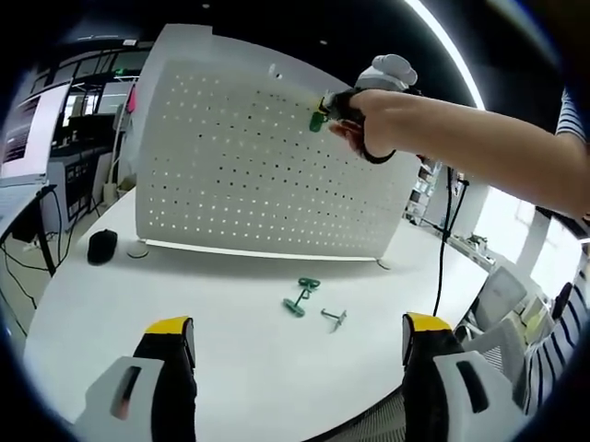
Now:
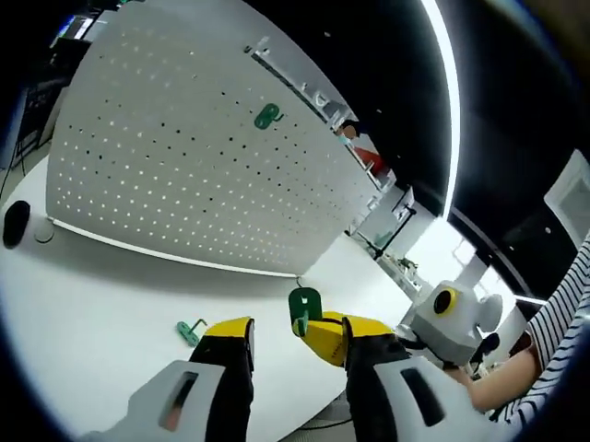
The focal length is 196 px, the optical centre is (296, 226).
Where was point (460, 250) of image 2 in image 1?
[521, 210]
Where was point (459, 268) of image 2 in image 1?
[525, 229]
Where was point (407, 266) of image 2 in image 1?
[477, 242]
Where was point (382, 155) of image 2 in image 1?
hidden
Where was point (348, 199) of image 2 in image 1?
[401, 174]
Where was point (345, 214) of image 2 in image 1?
[402, 189]
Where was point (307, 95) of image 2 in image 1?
hidden
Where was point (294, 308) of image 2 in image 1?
moved
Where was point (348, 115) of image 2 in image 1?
hidden
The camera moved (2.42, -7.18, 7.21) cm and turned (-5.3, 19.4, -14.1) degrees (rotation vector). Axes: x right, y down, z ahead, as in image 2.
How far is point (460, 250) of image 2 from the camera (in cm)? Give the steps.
Same point in image 1: (521, 210)
Lens distortion: too large to triangulate
Depth by eye: about 368.1 cm
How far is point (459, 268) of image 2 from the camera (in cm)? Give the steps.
Same point in image 1: (525, 229)
Lens distortion: too large to triangulate
Depth by eye: about 357.1 cm
